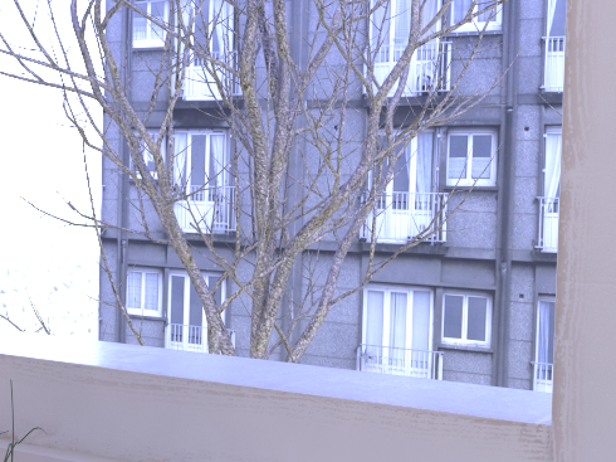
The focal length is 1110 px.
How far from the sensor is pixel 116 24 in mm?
5723

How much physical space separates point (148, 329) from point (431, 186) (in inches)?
67.4

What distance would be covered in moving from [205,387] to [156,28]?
177 inches

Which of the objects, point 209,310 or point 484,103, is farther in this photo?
point 484,103

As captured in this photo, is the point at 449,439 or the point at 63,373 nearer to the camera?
the point at 449,439

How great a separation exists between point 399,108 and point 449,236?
605mm

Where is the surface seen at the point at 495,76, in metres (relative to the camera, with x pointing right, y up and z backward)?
(0.79, 0.65, -4.62)

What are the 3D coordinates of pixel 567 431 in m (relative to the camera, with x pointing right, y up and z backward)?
(0.25, -0.19, -1.06)

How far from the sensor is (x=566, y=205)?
3.47ft

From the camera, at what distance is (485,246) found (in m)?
4.65

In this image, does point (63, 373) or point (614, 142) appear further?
point (63, 373)

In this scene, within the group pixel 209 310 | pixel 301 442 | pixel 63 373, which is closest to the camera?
pixel 301 442

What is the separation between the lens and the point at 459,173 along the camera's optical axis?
472 cm

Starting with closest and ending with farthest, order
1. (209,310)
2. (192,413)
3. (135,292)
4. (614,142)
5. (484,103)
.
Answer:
(614,142), (192,413), (209,310), (484,103), (135,292)

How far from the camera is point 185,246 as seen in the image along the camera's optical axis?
10.2ft

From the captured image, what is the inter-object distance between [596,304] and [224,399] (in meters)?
0.45

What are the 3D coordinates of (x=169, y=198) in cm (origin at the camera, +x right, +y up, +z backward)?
(-37, 9, -300)

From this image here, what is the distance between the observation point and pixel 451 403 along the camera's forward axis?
3.86 feet

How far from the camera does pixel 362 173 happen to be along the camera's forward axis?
3125 millimetres

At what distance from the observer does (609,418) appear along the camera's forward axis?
104cm

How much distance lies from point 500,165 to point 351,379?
3408mm

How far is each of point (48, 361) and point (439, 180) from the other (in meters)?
3.48

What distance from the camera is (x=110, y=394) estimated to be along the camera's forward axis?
137 cm
